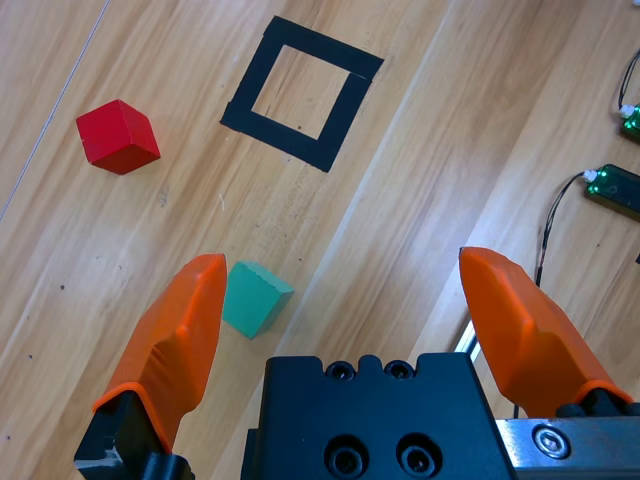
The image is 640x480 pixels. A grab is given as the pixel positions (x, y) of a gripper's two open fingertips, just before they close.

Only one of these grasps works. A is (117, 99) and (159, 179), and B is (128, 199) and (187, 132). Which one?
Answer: A

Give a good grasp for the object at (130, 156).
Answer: [[106, 190], [152, 97]]

